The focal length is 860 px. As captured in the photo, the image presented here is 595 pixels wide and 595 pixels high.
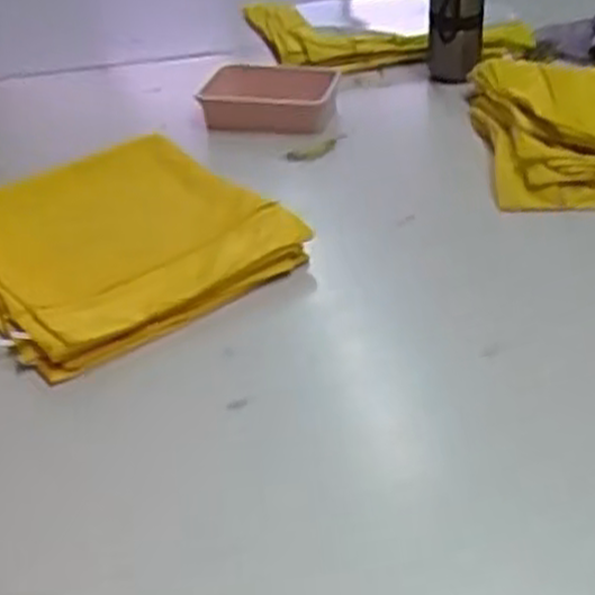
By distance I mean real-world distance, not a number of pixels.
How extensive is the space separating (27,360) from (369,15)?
1.004 meters

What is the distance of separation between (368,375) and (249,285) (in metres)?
0.182

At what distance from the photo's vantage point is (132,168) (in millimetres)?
1018

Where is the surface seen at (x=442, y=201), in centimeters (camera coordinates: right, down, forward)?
(16.3, -10.7, 96.4)

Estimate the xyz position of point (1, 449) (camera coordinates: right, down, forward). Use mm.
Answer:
(-254, 132, 756)

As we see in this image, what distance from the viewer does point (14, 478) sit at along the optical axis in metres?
0.752

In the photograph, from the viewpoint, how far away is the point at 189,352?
0.754 m

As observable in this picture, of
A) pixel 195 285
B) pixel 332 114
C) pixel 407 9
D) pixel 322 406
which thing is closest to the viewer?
pixel 322 406

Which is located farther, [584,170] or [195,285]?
[584,170]

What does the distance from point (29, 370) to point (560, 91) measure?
0.807 meters

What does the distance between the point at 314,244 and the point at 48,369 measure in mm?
278

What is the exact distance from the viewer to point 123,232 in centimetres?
98.9

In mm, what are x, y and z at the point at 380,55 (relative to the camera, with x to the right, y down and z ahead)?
(127, -363, 1326)

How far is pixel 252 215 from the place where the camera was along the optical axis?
898mm

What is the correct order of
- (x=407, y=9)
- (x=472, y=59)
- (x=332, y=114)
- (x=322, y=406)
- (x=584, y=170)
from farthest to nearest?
(x=407, y=9) → (x=472, y=59) → (x=332, y=114) → (x=584, y=170) → (x=322, y=406)

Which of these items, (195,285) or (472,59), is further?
(472,59)

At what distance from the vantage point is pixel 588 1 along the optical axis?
2.258 metres

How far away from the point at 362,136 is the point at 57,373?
1.837 ft

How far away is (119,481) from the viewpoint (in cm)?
73.5

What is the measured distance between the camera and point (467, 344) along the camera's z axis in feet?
2.328

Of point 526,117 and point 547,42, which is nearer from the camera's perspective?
point 526,117

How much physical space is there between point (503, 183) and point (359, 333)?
317 mm

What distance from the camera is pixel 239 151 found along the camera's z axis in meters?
1.112
